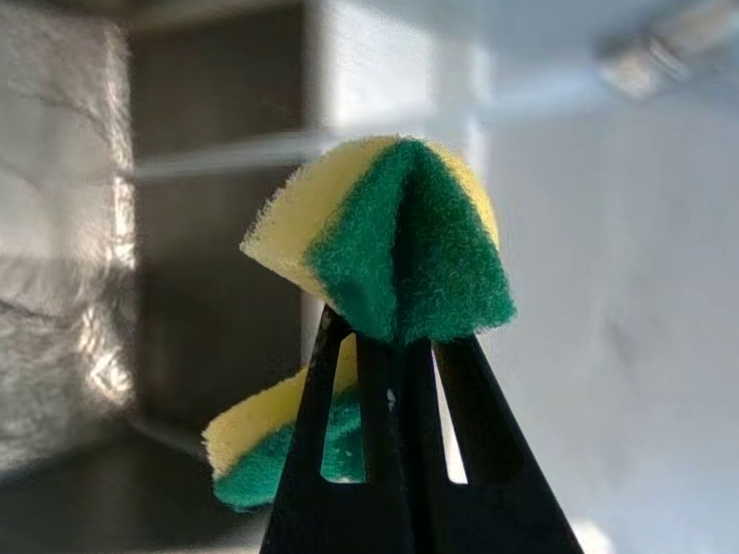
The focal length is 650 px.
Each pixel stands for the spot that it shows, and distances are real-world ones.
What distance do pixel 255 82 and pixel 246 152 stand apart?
0.056m

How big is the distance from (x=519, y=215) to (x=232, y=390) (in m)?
0.300

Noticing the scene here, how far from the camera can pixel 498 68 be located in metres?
0.595

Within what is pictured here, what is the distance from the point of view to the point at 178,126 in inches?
22.53

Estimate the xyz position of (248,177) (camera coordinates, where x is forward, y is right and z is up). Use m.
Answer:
(0.540, -0.101, 0.082)

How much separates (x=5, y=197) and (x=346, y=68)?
0.297 meters

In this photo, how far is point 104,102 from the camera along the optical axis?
0.583m

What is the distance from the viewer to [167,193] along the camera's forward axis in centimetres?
58.8

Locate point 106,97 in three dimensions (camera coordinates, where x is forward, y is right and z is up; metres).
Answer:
(0.584, -0.239, 0.163)

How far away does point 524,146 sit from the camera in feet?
1.920

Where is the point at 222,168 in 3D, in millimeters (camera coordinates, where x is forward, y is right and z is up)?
(553, -126, 92)

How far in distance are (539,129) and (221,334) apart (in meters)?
0.329

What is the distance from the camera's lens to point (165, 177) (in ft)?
1.921

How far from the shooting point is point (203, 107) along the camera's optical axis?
55.6cm

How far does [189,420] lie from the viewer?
600mm

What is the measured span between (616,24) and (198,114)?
1.142 ft

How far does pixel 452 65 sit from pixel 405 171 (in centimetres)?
52.5

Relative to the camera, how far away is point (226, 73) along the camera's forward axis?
538 mm
